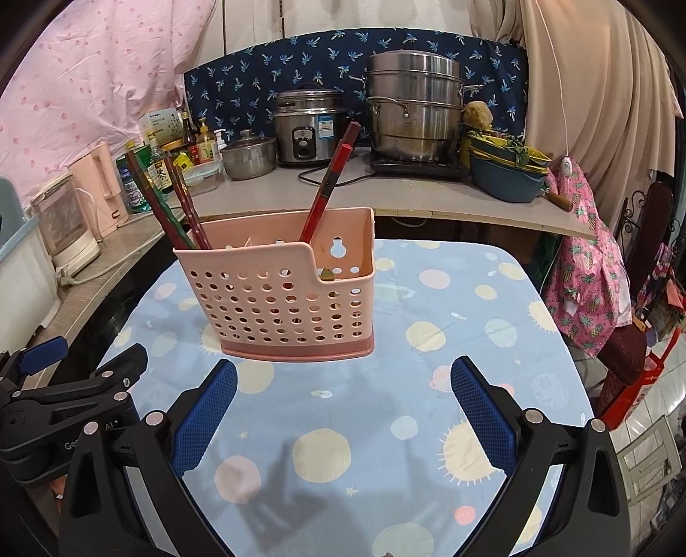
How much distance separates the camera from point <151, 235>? Roughly 44.4cm.
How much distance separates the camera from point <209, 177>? Roughly 66.3cm.
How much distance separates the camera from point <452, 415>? Roughly 22.0cm.
